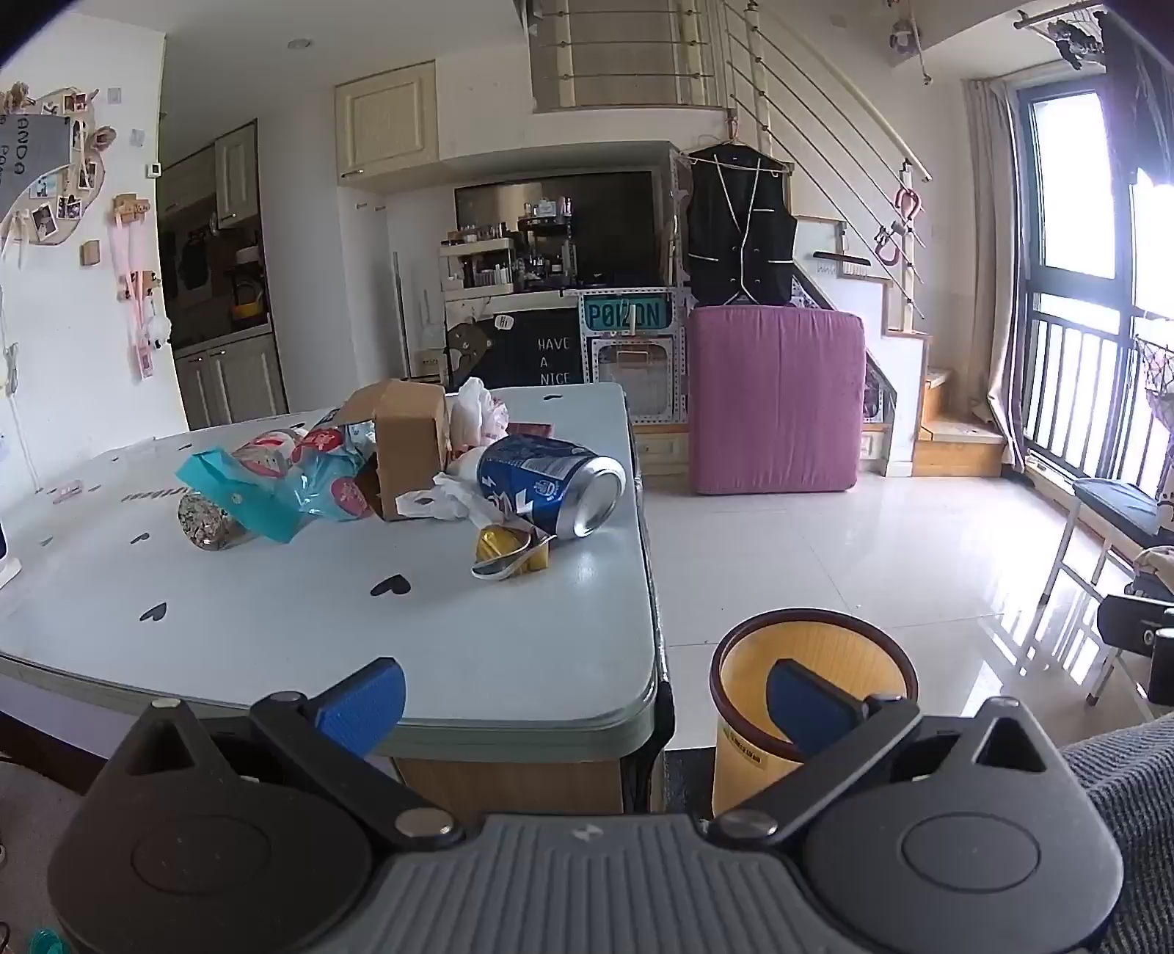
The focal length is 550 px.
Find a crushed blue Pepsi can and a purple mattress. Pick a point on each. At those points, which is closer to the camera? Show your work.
Crushed blue Pepsi can: at (556, 485), depth: about 33.4 cm
Purple mattress: at (776, 379), depth: about 197.2 cm
Compare the depths: 33.4 < 197.2
Answer: crushed blue Pepsi can
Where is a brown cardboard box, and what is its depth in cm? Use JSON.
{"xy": [409, 415], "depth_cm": 38.2}
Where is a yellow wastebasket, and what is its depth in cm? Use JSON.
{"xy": [845, 650], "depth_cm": 64.2}
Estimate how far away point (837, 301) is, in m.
1.985
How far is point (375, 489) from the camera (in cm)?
41.4
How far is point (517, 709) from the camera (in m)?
0.233
